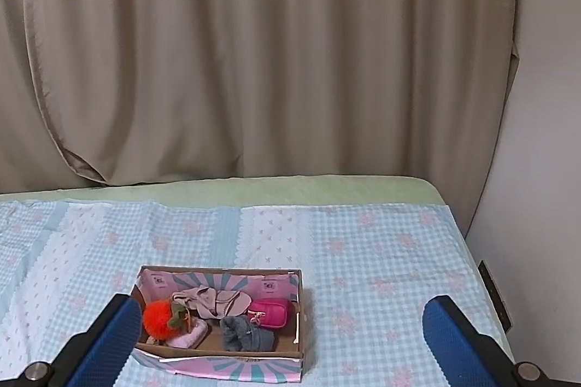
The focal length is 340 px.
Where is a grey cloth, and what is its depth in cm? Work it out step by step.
Position in the image: (240, 335)
Endpoints: (221, 333), (273, 333)
Apparent size = 273 - 221 = 52 px
Physical size ~ 8.6 cm
Distance = focal length * physical size / apparent size = 340 * 8.6 / 52 = 56.2 cm
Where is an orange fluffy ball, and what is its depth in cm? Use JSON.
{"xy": [158, 312], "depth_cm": 55.1}
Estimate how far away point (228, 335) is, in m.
0.523
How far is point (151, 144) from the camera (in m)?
0.930
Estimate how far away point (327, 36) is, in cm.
77.6
